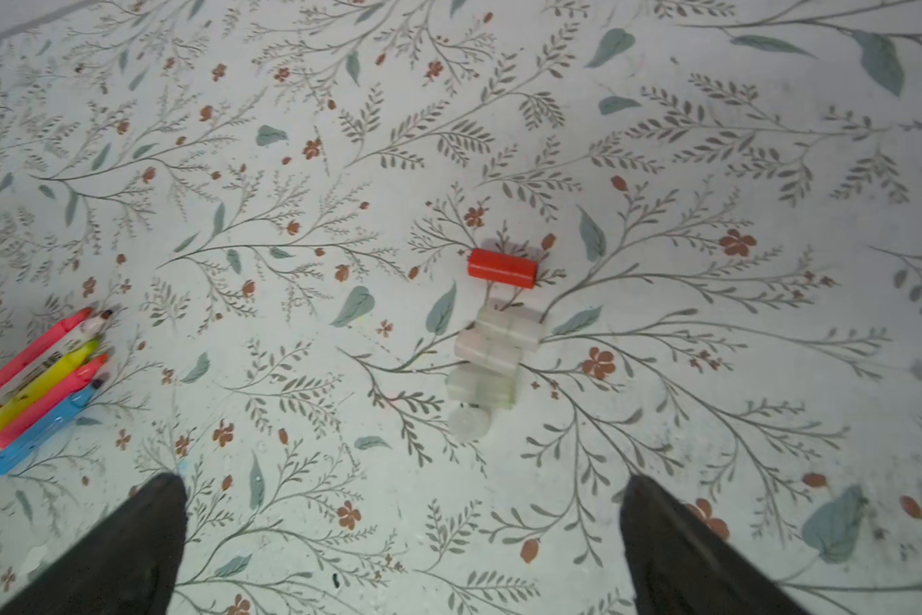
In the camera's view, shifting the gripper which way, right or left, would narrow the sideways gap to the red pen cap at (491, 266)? right
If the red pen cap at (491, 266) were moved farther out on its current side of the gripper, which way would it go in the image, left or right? right
